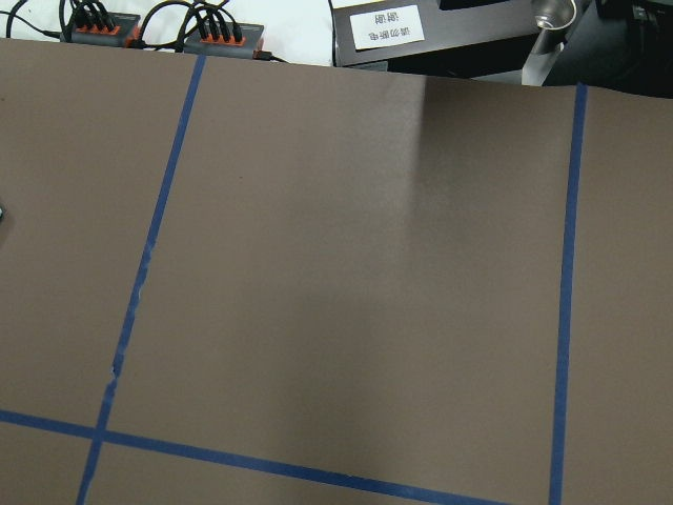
**Question:** I'd like the distance from the camera to the spot at [331, 122].
**Answer:** Depth: 504 mm.

**Question:** Determine whether the spot at [406, 52] is located at a distance greater than 300 mm from the camera.
**Answer:** yes

**Question:** Quick one: depth of the spot at [602, 437]?
**Answer:** 411 mm from the camera.

**Question:** Farther one, the spot at [450, 265] or the spot at [266, 48]?
**Answer:** The spot at [266, 48], it's more distant.

**Question:** Could you work out the distance between the spot at [266, 48] and the spot at [602, 437]?
**Answer:** The distance is about 586 mm.

**Question:** What is the direct line distance between the spot at [331, 122] and the spot at [512, 195]?
**Answer:** Just about 195 mm.

**Question:** Estimate the distance between the camera and the spot at [512, 195].
**Answer:** Maybe 470 mm.

